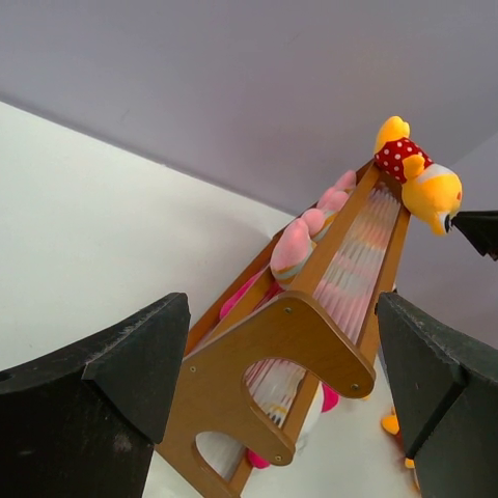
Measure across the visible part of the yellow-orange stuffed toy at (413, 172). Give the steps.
Physical span: about 17.3 cm
Opposite edges: (377, 134), (453, 215)
Apparent span = sqrt((453 - 377)^2 + (215 - 134)^2) = 111 px
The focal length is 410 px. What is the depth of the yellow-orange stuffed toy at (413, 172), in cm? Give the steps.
Distance from the camera = focal length * physical span / apparent span = 410 * 17.3 / 111 = 63.9 cm
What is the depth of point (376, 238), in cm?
53.7
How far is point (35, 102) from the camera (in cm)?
58.9
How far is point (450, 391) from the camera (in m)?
0.081
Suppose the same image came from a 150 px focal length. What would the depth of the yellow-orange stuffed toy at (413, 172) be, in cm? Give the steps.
Distance from the camera = focal length * physical span / apparent span = 150 * 17.3 / 111 = 23.4 cm
